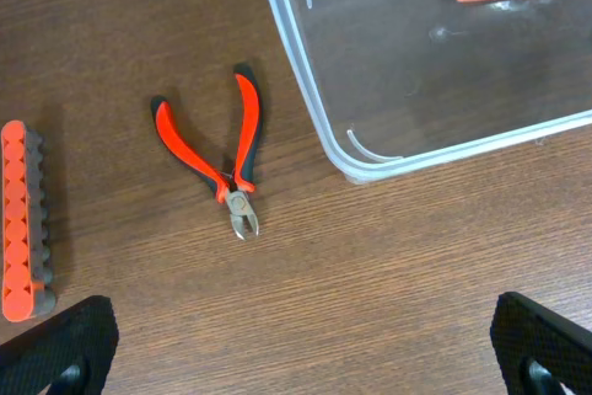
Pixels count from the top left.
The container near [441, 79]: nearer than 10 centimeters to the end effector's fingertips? no
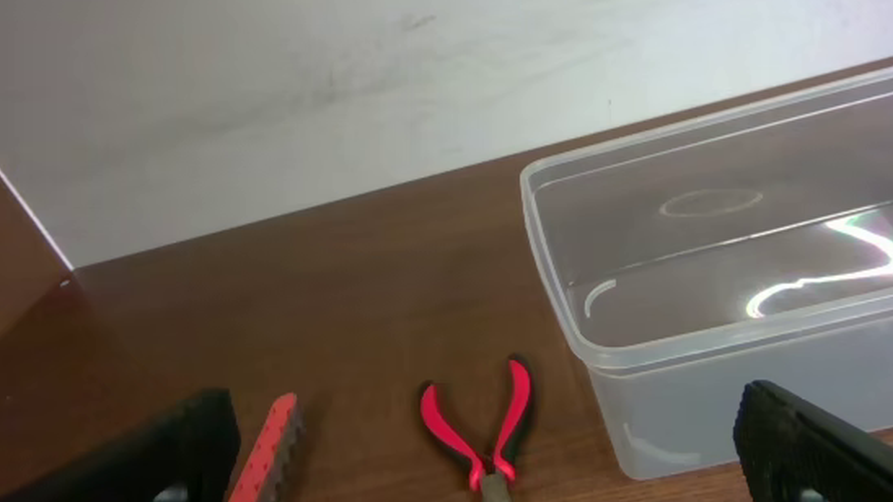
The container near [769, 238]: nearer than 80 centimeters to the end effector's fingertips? yes
